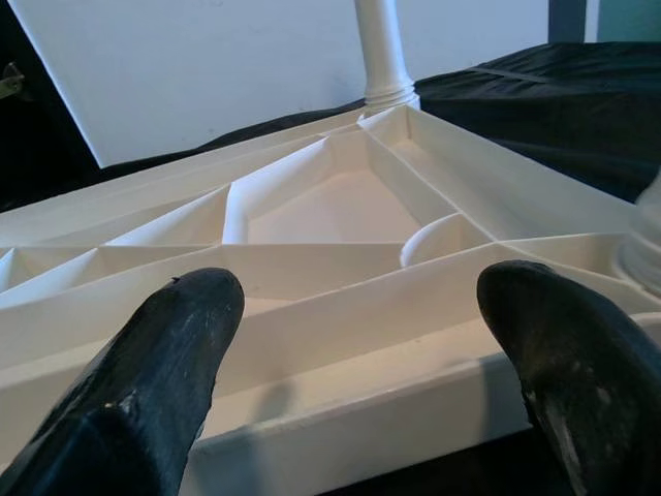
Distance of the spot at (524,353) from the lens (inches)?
3.3 in

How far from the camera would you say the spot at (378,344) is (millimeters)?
150 mm

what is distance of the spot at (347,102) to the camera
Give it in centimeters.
58.9 cm

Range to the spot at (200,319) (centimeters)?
7.7 cm

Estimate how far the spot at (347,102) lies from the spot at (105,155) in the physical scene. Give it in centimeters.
37.1 cm

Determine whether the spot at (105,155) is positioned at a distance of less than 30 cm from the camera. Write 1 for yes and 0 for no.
0

